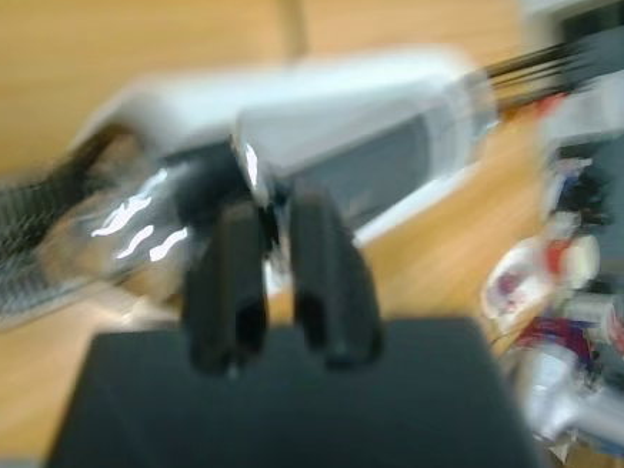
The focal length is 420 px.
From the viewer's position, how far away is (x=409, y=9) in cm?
58.5

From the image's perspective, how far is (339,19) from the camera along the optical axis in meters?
0.488

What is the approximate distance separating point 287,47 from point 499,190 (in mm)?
523

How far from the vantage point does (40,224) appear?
0.258 metres

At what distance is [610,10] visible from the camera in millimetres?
1834

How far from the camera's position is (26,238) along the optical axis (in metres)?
0.252

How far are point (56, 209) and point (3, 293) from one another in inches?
2.40

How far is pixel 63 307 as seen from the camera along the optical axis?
11.46 inches

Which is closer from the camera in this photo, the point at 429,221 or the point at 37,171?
the point at 37,171

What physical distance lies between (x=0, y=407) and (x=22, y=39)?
249 millimetres

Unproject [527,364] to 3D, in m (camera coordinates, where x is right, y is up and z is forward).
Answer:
(0.264, -0.161, 0.554)

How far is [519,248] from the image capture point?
84.4 cm

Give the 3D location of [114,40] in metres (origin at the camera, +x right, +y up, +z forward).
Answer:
(-0.151, 0.148, 0.310)

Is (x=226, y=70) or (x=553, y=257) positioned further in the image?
(x=553, y=257)

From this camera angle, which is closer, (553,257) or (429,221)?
(429,221)

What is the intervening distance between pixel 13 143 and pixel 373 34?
42.6cm

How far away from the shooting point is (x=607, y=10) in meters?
1.837

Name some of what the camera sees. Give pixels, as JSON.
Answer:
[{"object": "machine", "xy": [373, 133]}]
